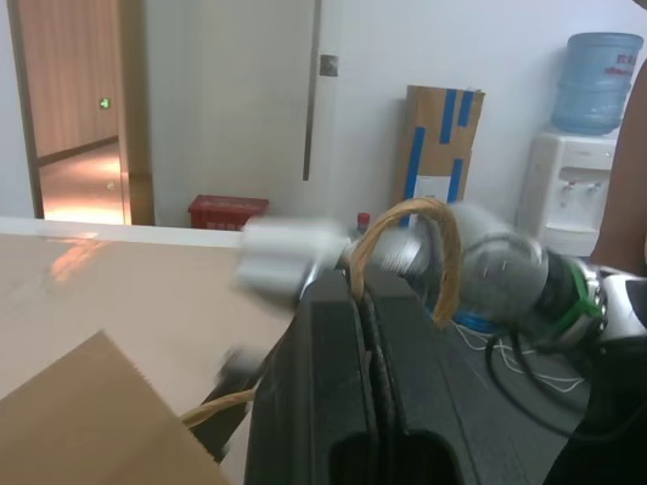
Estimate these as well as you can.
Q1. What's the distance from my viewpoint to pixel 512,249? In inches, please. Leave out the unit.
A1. 10.9

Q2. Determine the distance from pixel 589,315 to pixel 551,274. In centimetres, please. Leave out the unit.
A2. 3.5

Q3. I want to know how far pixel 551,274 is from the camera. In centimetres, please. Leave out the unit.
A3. 29.1

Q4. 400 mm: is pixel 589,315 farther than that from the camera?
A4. No.

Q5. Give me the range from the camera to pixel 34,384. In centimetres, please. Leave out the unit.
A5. 15.1

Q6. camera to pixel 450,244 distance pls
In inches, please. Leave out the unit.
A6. 4.0

